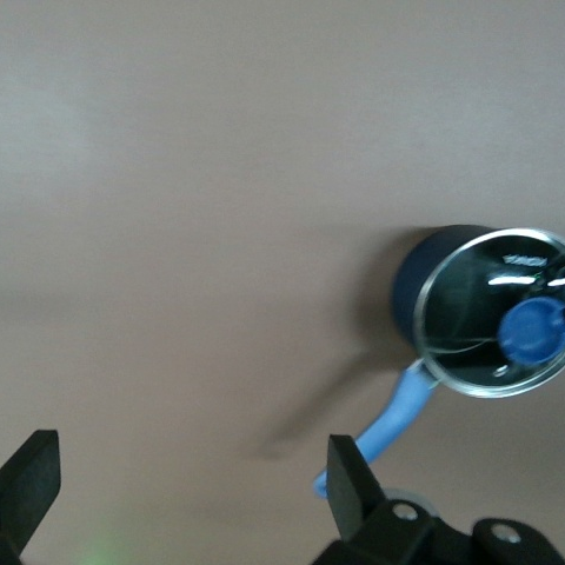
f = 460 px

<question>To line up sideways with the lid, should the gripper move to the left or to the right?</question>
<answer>right</answer>
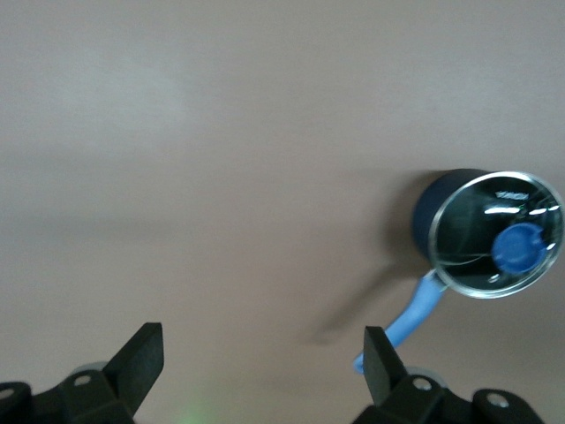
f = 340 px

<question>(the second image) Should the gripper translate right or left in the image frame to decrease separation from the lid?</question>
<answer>right</answer>
